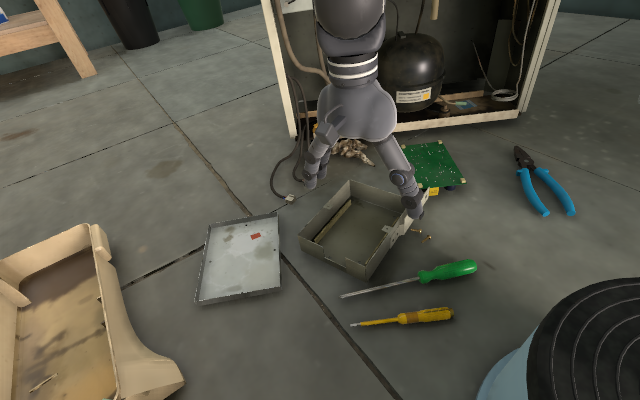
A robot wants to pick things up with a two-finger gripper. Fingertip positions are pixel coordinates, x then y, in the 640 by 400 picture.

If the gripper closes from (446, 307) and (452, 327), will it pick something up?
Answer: No

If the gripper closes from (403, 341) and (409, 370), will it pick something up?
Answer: No

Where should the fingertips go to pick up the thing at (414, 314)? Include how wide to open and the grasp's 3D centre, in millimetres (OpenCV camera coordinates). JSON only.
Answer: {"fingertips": [[398, 310], [405, 333]], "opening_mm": 33, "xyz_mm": [112, 167, 444]}

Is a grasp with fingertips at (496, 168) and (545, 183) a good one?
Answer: No

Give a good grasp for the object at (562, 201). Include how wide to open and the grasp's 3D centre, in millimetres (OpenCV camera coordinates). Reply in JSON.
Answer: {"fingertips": [[511, 182], [558, 180]], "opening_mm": 82, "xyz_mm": [406, -34, 613]}

